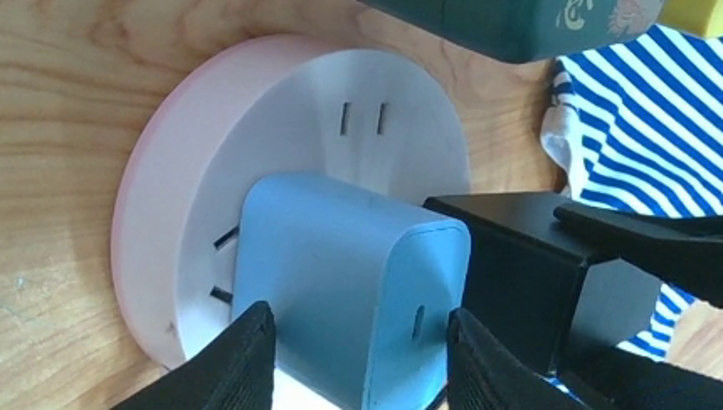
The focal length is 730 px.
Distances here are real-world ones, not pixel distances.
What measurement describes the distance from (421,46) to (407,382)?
0.120 meters

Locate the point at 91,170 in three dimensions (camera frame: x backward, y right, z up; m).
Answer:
(-0.162, -0.060, 0.008)

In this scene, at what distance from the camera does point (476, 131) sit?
0.261 metres

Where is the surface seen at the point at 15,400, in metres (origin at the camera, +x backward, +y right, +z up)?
(-0.163, -0.079, -0.045)

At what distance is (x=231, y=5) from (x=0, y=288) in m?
0.083

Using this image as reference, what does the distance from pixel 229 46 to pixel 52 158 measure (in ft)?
0.166

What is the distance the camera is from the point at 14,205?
0.498 feet

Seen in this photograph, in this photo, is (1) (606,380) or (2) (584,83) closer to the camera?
(1) (606,380)

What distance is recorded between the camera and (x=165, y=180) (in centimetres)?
15.6

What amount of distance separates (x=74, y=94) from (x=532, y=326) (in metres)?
0.113

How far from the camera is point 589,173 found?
324mm

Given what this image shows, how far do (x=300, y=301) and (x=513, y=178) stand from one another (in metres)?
0.161

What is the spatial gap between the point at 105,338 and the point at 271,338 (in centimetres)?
6.7

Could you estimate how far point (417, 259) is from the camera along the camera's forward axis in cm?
13.7

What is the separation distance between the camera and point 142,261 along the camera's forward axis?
0.161 metres

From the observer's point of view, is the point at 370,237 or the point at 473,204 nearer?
the point at 370,237

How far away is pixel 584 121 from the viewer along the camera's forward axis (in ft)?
0.991

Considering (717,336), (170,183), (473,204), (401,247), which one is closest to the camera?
(401,247)

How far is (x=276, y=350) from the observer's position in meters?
0.146

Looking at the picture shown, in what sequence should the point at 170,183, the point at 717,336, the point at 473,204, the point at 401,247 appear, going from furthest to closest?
the point at 717,336
the point at 473,204
the point at 170,183
the point at 401,247

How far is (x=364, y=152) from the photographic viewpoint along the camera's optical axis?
181 mm

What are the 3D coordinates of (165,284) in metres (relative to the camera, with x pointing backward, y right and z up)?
(-0.154, -0.042, -0.017)

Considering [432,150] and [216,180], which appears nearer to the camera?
[216,180]
